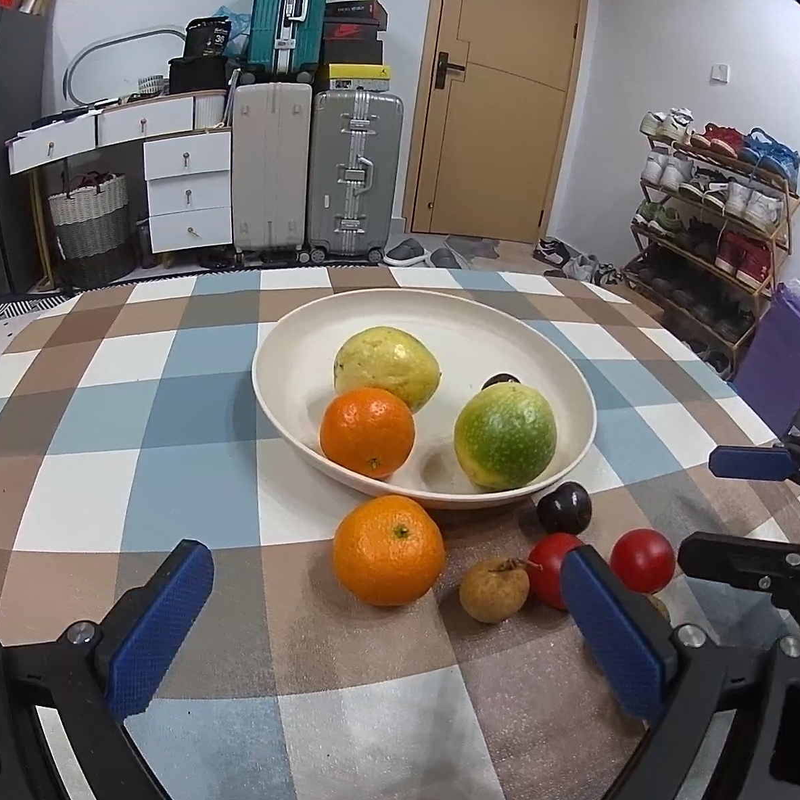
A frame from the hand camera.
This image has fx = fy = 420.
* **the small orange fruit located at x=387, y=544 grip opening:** 3.9cm
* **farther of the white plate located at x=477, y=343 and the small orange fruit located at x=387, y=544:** The white plate
